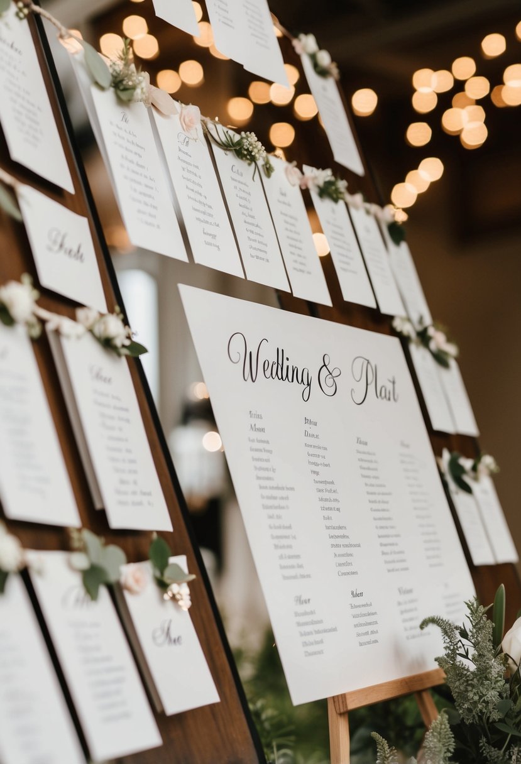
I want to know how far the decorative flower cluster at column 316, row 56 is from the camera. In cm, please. 199.7 cm.
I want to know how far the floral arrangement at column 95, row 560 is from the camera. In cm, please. 126.6 cm.
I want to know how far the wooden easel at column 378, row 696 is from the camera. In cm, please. 157.5 cm.
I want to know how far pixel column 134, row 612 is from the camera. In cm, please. 129.9 cm.
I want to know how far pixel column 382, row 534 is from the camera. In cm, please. 168.7 cm.
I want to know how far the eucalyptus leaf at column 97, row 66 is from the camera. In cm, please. 144.7 cm.
